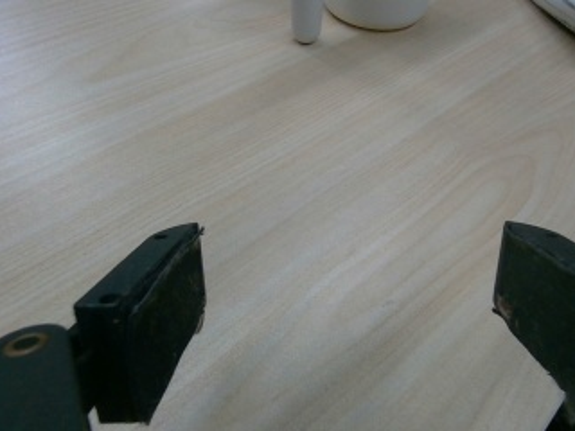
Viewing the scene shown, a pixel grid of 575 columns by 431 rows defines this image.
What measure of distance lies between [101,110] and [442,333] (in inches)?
7.14

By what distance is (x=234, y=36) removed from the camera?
0.238 m

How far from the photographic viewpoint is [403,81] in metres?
0.215

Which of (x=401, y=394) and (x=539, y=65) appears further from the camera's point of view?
(x=539, y=65)

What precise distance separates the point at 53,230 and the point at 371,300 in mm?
121

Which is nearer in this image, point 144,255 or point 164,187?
point 144,255

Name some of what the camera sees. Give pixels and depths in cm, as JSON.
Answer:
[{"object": "holder", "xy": [304, 22], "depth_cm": 22.3}]

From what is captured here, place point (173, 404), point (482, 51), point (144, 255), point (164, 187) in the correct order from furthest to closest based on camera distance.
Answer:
point (482, 51) → point (164, 187) → point (173, 404) → point (144, 255)

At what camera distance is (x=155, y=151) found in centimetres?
17.9

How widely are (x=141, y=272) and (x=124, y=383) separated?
0.76 inches

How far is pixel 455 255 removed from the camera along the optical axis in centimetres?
14.7

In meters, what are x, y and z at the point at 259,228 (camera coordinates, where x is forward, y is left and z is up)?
(0.154, 0.011, -0.005)

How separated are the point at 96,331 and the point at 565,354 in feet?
0.278

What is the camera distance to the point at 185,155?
0.178 metres

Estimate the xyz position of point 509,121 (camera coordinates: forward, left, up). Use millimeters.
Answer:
(196, -117, 50)

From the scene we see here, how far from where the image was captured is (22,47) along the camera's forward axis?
0.227 metres

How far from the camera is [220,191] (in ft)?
0.542

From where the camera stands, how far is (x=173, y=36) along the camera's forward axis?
0.776ft
